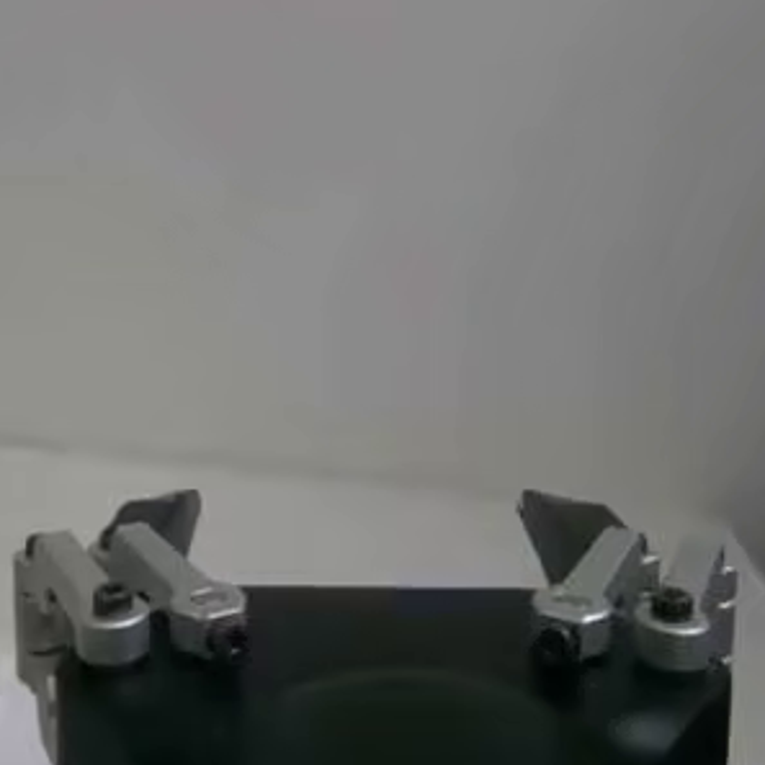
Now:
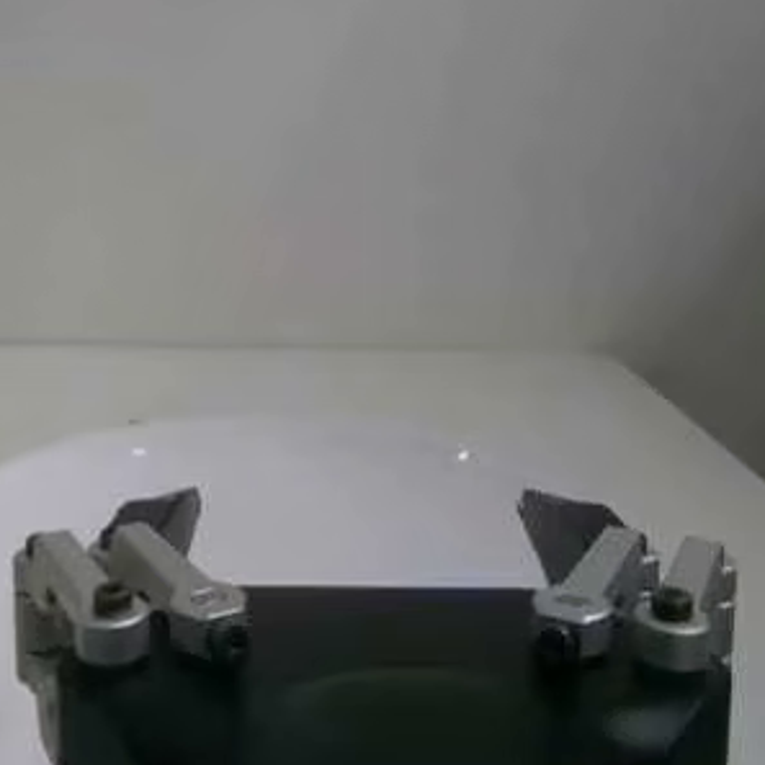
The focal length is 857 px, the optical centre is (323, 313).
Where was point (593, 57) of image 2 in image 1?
[718, 173]
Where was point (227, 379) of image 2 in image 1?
[267, 519]
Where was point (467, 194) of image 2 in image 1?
[557, 321]
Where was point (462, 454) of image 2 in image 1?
hidden
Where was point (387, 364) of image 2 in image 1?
[452, 509]
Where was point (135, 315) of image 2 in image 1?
[184, 427]
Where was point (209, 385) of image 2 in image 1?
[245, 525]
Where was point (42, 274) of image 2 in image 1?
[90, 378]
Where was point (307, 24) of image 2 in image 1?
[381, 128]
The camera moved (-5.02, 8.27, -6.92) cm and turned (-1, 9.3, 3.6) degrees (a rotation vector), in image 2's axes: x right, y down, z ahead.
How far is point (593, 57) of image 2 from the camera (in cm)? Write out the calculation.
Match in image 1: (718, 173)
Lens distortion: small
Corrected for the turn = (718, 173) rotated by (1, -9.3, -3.6) degrees = (552, 147)
Shift in y = 147 - 57 = 90 px
Pixels from centre = 147 - 313 = -166 px
Depth = (focal length * move down - pixels from centre * move ahead) / shift = (857 * 8.27 - (-166) * (-6.92)) / 90 = (7087.39 - 1148.72) / 90 = 5938.67 / 90 = 66.0 cm
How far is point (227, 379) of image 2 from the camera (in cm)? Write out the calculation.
Match in image 1: (267, 519)
Lens distortion: small
Corrected for the turn = (267, 519) rotated by (1, -9.3, -3.6) degrees = (138, 515)
Shift in y = 515 - 379 = 136 px
Pixels from centre = 515 - 313 = 202 px
Depth = (focal length * move down - pixels from centre * move ahead) / shift = (857 * 8.27 - 202 * (-6.92)) / 136 = (7087.39 - (-1397.84)) / 136 = 8485.23 / 136 = 62.4 cm
